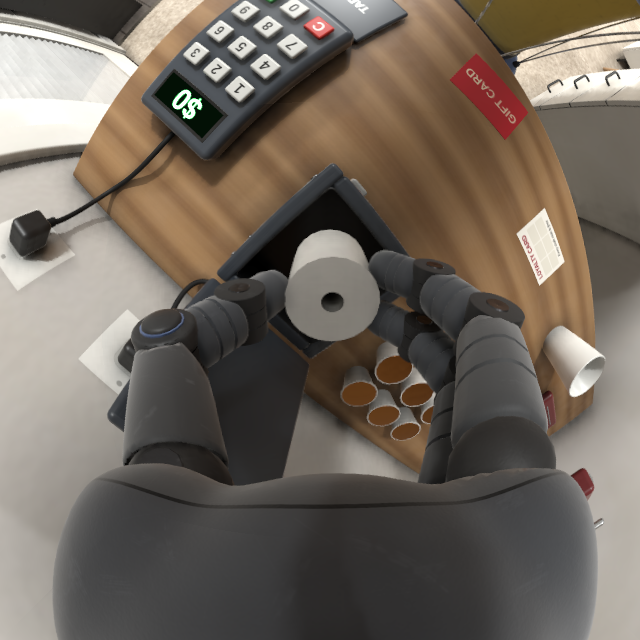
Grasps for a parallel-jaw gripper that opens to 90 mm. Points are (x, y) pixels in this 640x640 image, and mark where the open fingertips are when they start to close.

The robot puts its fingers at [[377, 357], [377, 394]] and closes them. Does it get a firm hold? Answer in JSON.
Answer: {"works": false, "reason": "slips"}

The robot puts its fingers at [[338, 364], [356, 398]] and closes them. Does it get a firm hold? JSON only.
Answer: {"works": true}

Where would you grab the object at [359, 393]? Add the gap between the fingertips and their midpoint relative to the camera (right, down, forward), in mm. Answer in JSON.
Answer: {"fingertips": [[336, 390], [382, 377]], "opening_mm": 64, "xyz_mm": [52, 85, 360]}

